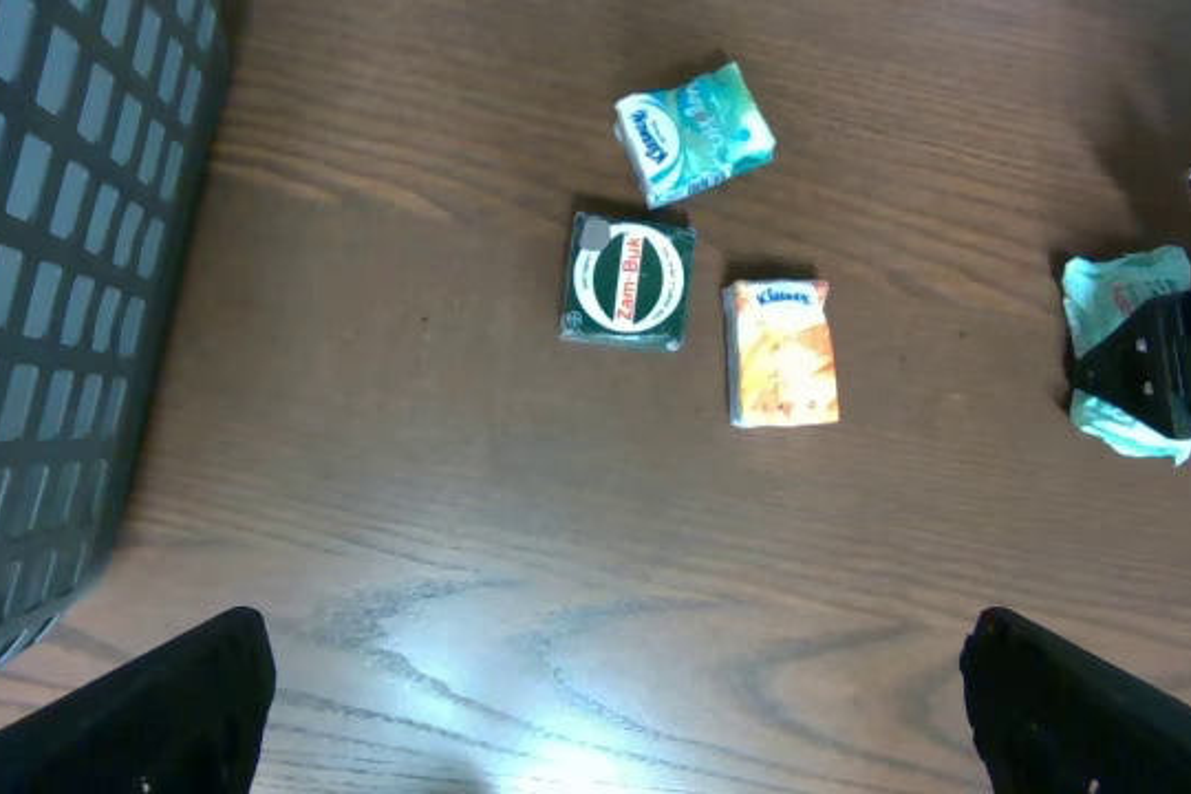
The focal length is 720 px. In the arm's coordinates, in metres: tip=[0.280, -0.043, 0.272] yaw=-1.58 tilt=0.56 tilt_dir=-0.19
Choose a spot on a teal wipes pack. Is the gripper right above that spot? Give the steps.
Teal wipes pack: at (691, 129)
Where the gripper would land: (548, 513)
Gap right in the image ≈ 0.065 m
Gap up in the image ≈ 0.193 m
Image right, in the arm's axes = (cos(yaw), sin(yaw)) = (cos(-1.58), sin(-1.58)) = (-0.009, -1.000)
Image up, in the arm's axes = (-sin(yaw), cos(yaw)) = (1.000, -0.009)
Move = gap right × image right + gap up × image up = 0.065 × (-0.009, -1.000) + 0.193 × (1.000, -0.009) = (0.192, -0.067) m
New position = tip + move = (0.280, -0.043) + (0.192, -0.067) = (0.472, -0.110) m
Distance to move = √(0.192² + (-0.067)²) = 0.203 m
Lined up (within 0.02 m)? 0.203 ≥ 0.02, so no
